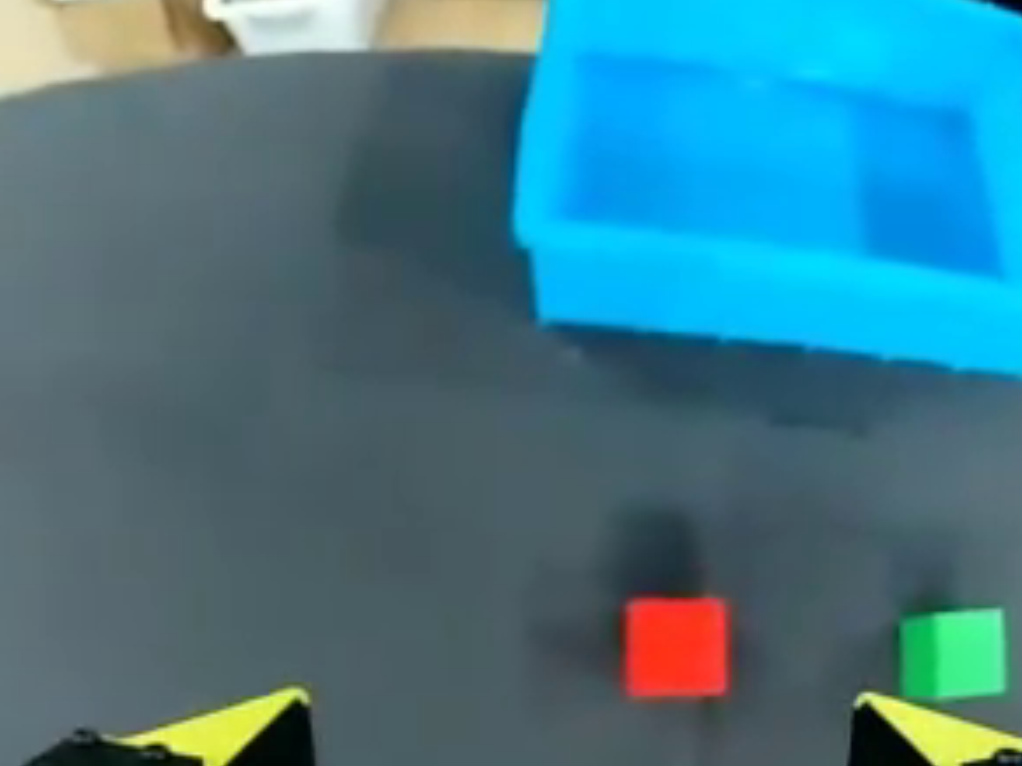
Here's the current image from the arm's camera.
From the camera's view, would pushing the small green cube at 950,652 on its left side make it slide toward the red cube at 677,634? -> No
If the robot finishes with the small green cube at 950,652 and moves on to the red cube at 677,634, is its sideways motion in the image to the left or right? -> Left
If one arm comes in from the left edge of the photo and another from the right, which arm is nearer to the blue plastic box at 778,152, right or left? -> Right
